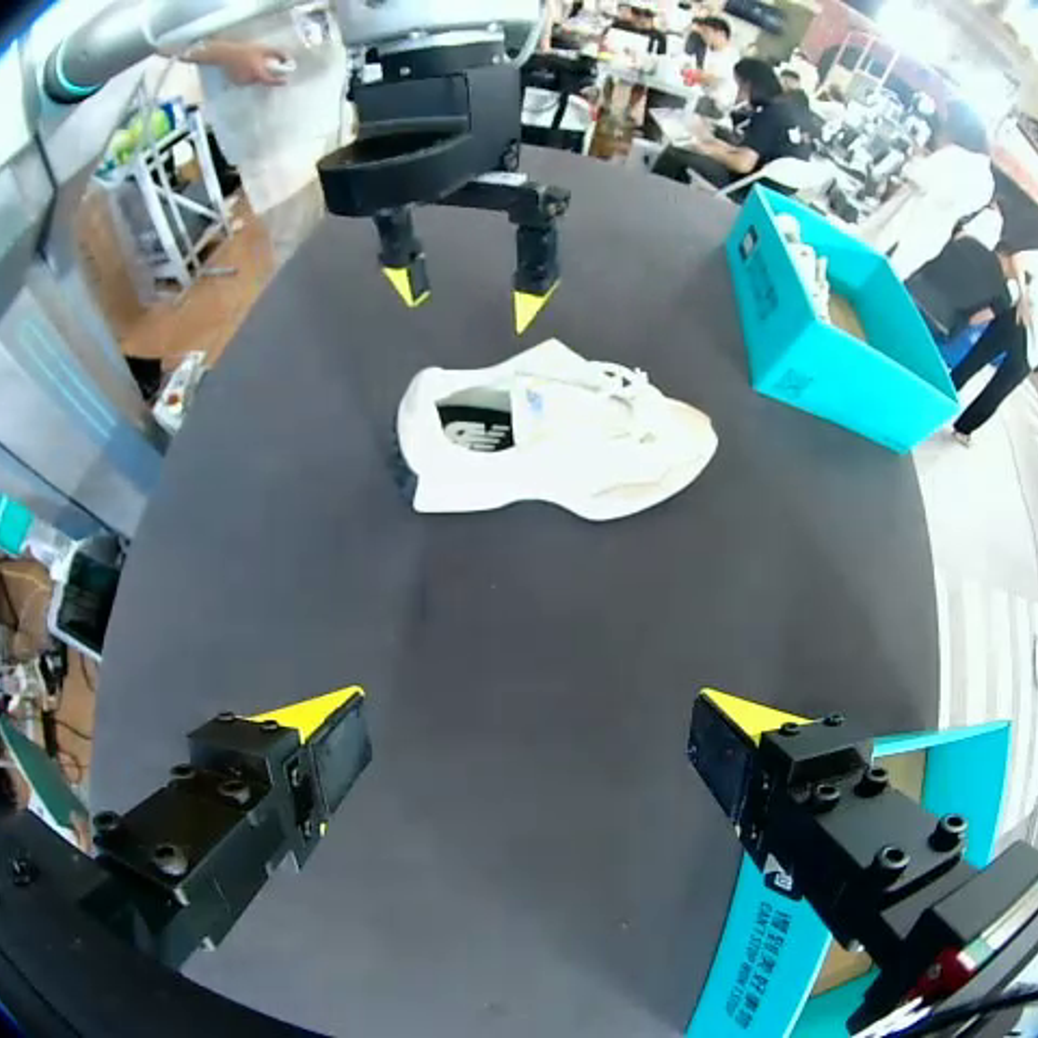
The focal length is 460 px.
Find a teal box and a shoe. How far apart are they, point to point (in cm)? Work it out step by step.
Teal box: pixel (837, 303), depth: about 62.0 cm
Shoe: pixel (556, 444), depth: about 31.7 cm
Offset in the image plane: about 65.1 cm
Depth offset = 62.0 - 31.7 = 30.3 cm
Straight-line distance = sqrt(offset in the image plane^2 + depth offset^2) = sqrt(65.1^2 + 30.3^2) = 71.8 cm
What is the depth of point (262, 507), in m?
0.369
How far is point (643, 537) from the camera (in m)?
0.411
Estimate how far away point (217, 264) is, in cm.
145.8
